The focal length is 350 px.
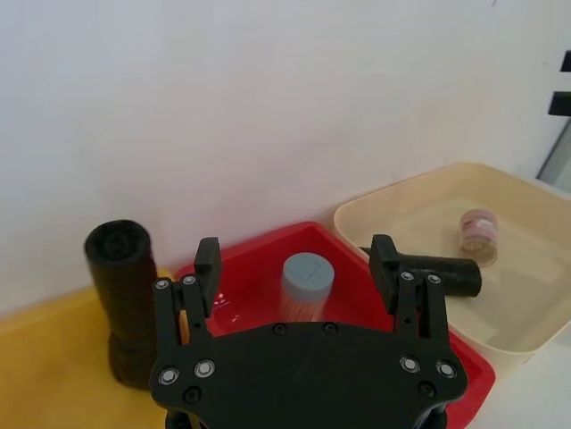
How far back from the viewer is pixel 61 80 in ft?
0.73

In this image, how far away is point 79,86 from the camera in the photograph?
0.23 metres

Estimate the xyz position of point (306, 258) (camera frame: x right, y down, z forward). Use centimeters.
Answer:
(2.2, 4.4, 36.3)

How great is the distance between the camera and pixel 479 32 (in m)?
0.44

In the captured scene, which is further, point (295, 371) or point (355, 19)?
point (355, 19)

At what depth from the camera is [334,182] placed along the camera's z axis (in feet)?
1.45

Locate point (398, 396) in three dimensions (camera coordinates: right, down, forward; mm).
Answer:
(32, 51, 99)

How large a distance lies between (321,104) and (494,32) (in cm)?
28.9

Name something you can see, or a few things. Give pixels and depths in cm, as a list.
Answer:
- garbage bag (126, 299): 23.9 cm
- red bin (479, 377): 28.7 cm

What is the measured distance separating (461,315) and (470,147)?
0.988 ft

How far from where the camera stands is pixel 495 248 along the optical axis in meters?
0.52

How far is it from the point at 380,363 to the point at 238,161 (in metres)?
0.26

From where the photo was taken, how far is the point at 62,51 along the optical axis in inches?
8.45

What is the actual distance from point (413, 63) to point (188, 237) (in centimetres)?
32.2

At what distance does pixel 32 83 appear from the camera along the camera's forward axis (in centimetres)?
21.4

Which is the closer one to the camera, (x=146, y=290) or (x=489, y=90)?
(x=146, y=290)

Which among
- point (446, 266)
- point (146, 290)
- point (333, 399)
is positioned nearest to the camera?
point (333, 399)

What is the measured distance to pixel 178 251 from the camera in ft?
1.17
